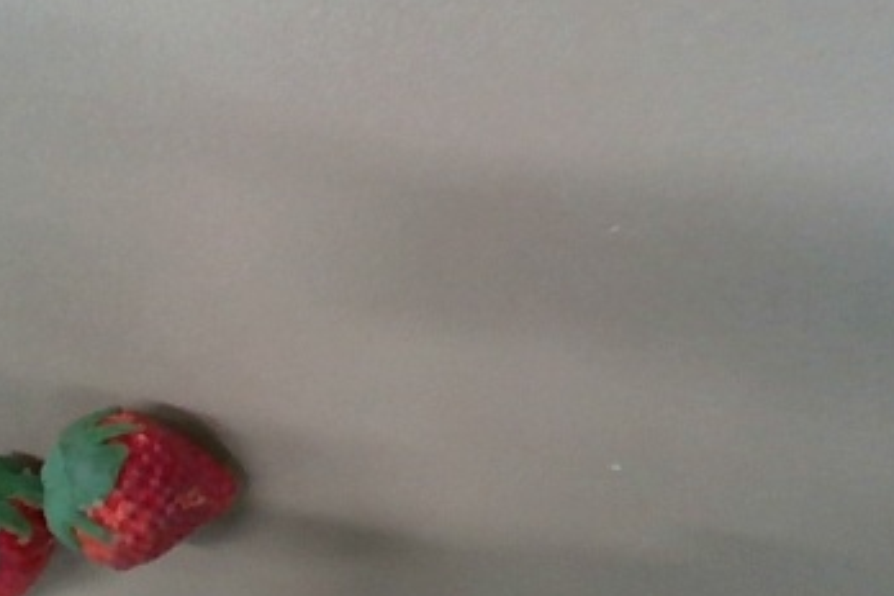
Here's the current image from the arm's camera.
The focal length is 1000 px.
1.3 cm: is the strawberry at pixel (129, 484) wider than that? (yes/no)
=> Yes
Depth of the strawberry at pixel (129, 484) from the viewer? Tell me briefly.
=> The camera sees the strawberry at pixel (129, 484) at a depth of 19.6 cm.
